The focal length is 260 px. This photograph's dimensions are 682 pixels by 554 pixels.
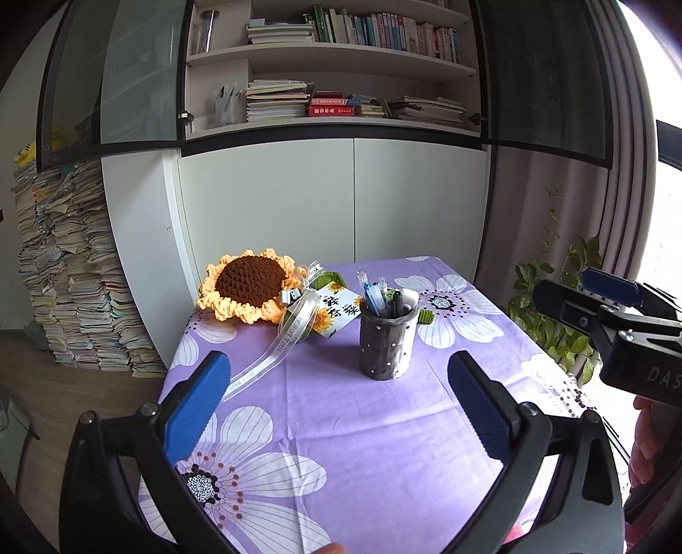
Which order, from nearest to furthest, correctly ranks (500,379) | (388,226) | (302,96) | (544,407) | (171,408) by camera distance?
1. (171,408)
2. (544,407)
3. (500,379)
4. (302,96)
5. (388,226)

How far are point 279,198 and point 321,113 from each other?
0.928 feet

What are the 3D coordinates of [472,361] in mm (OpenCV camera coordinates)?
(53, 34, 93)

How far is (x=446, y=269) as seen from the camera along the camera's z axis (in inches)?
23.63

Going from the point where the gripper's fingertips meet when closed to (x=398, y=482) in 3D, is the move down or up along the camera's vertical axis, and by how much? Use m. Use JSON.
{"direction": "down", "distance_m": 0.163}

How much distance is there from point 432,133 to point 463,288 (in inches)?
21.69

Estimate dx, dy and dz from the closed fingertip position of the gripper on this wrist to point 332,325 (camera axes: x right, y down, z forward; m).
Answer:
(-0.015, 0.036, 0.256)

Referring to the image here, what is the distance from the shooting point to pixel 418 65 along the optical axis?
681 mm

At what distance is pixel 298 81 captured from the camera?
2.078ft

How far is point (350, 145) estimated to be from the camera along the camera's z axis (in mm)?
690

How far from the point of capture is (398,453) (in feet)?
0.733

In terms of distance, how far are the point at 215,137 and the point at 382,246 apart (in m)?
0.635

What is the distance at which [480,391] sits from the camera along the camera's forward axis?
0.259 feet

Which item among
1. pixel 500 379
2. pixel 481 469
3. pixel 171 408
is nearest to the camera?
pixel 171 408

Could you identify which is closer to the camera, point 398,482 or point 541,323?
point 398,482

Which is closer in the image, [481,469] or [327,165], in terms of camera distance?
[481,469]

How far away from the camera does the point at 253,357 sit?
354mm

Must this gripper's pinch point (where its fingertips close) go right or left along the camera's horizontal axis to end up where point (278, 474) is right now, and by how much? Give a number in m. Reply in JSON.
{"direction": "left", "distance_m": 0.063}

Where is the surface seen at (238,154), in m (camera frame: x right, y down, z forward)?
(-0.287, -0.343, 0.628)

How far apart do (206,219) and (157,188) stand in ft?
0.599

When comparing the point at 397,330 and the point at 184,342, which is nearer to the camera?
the point at 397,330

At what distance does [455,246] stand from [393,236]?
0.278m

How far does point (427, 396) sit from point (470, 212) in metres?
0.808

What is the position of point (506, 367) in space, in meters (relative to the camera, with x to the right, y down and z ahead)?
(0.241, 0.131, 0.313)

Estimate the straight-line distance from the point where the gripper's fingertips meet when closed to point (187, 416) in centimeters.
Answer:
8.2

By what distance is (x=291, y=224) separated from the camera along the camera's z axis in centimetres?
76.1

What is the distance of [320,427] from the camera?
0.256 metres
